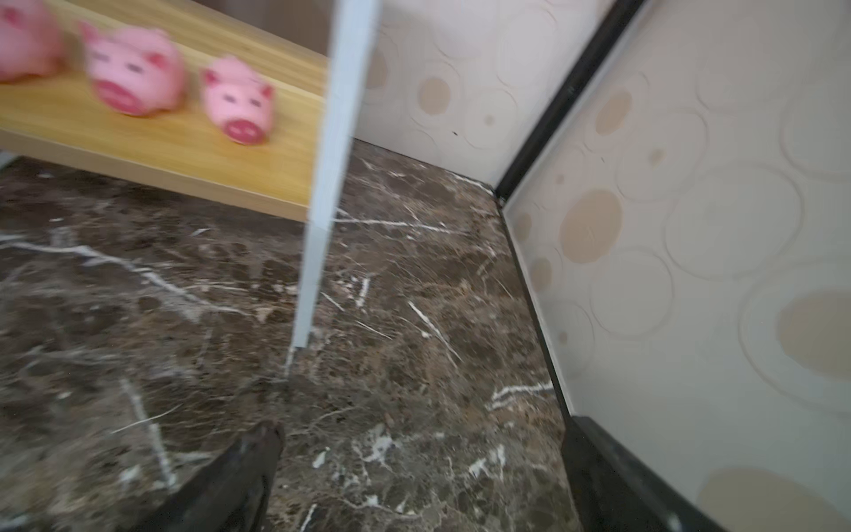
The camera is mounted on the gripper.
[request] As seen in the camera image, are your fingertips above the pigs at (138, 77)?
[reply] no
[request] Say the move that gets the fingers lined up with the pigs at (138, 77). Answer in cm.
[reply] left: 13.3 centimetres / up: 9.9 centimetres
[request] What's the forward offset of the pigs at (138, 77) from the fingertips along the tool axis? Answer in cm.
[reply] ~9.4 centimetres
